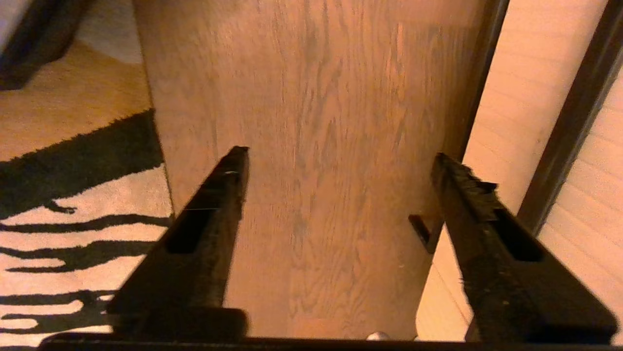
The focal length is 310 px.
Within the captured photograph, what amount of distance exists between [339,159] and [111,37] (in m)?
0.377

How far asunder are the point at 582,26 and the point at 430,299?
422mm

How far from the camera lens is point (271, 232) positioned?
0.594m

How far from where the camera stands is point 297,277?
655mm

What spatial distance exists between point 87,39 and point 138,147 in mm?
160

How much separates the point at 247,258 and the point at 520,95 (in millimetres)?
514

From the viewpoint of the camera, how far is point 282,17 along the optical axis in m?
0.437

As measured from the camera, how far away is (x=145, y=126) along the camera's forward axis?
0.481 metres

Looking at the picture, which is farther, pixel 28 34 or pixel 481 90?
pixel 481 90

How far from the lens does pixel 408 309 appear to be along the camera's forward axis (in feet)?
2.436

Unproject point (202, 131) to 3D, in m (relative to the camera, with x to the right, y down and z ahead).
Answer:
(-0.175, -0.071, 0.496)

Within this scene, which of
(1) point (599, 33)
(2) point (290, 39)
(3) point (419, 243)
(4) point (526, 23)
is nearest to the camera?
(1) point (599, 33)

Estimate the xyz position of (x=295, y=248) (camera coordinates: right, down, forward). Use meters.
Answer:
(-0.035, 0.142, 0.618)

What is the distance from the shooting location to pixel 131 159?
1.646 feet

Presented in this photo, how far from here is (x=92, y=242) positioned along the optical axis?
1.841ft

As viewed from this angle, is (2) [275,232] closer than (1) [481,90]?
No

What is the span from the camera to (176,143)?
49.9 centimetres

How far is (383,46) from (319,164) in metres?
0.210

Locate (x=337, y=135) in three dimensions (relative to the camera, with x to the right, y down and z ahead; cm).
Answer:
(4.0, -6.8, 52.0)

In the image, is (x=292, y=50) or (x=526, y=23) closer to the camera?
(x=526, y=23)

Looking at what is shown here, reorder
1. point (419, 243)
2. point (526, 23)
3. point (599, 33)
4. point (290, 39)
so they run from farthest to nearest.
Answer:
point (419, 243), point (290, 39), point (526, 23), point (599, 33)

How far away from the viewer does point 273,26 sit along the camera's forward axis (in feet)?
1.445

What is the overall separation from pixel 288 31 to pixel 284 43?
0.65 inches
